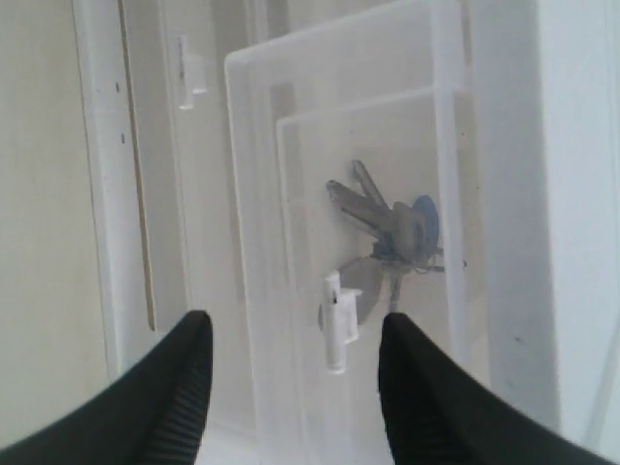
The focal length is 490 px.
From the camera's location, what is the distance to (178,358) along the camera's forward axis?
3.62 inches

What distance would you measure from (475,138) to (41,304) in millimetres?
223

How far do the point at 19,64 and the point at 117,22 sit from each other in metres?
0.060

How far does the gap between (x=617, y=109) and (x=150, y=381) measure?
336 mm

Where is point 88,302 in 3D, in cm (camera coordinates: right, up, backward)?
(-12.0, -3.8, -27.1)

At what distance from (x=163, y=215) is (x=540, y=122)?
213mm

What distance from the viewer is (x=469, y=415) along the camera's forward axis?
77 mm

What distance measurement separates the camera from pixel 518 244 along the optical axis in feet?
0.438

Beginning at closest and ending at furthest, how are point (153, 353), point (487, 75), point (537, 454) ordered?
point (537, 454) → point (153, 353) → point (487, 75)

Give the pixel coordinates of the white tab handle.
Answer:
(337, 329)

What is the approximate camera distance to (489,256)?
138 mm

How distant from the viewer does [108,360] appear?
279 mm

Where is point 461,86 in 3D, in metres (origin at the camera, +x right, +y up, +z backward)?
(0.042, 0.041, -0.138)

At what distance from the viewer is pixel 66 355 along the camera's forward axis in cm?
26.2

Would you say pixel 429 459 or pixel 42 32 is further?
pixel 42 32

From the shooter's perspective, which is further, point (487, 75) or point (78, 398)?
point (78, 398)

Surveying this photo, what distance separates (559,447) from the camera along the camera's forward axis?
69 millimetres

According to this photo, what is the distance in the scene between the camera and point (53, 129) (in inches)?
10.11

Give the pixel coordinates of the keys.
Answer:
(390, 229)
